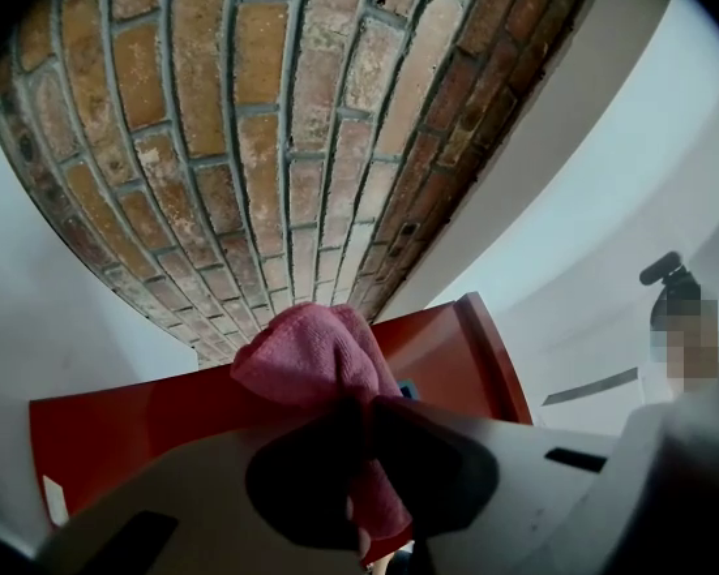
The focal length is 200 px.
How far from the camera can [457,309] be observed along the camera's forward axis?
0.648ft

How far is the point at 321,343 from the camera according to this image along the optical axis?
104 millimetres

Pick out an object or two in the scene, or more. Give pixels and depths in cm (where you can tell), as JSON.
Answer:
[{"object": "cloth", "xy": [307, 356], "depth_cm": 10.2}, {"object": "red panel", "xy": [144, 429]}]

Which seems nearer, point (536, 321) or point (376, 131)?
point (376, 131)

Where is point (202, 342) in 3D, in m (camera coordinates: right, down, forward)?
(-0.506, 0.170, 0.519)

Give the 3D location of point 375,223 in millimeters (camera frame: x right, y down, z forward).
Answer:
(31, -128, 380)

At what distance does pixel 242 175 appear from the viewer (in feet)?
0.697

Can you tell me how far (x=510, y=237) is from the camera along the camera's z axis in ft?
0.986

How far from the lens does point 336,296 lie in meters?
0.583

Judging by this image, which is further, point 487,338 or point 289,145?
point 289,145

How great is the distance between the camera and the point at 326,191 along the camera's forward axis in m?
0.285

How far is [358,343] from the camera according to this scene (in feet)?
0.371

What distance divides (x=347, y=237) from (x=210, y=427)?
14.23 inches

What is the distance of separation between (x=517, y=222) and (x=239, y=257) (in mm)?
480

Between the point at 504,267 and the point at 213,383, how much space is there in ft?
1.980

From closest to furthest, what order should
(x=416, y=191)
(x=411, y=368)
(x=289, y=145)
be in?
1. (x=411, y=368)
2. (x=289, y=145)
3. (x=416, y=191)

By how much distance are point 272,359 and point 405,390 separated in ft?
0.327

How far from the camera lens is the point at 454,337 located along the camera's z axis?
17.7cm
